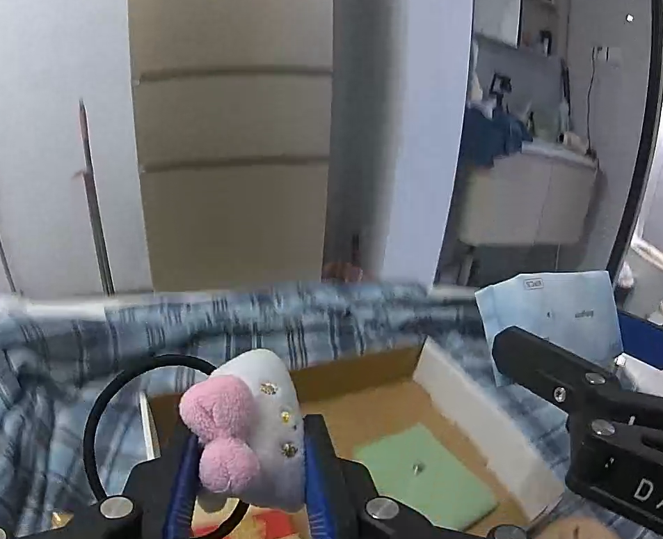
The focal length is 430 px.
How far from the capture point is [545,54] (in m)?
1.776

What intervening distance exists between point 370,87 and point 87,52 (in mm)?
1026

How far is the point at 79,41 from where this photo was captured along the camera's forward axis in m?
1.187

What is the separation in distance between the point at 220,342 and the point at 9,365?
20.0 cm

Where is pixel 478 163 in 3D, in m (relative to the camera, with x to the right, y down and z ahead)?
(0.537, -0.383, 1.444)

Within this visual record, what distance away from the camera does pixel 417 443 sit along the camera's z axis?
31.1 centimetres

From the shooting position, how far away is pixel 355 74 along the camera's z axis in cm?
152.5

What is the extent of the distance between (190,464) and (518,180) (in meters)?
1.661

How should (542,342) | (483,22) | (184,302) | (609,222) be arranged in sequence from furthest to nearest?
(609,222) > (483,22) > (184,302) > (542,342)

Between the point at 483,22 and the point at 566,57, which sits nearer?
the point at 483,22

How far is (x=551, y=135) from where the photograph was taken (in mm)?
1869

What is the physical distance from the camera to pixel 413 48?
3.882ft

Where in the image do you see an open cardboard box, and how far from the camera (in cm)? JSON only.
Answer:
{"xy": [363, 403], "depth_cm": 34.5}

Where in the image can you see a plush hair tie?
(252, 437)

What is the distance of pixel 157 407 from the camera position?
26.9cm

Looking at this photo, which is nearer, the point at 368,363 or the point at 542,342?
the point at 542,342

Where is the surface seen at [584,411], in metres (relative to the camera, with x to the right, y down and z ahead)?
(0.080, 0.040, 0.110)

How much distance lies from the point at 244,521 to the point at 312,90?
42.69 inches

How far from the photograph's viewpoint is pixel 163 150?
3.379 feet
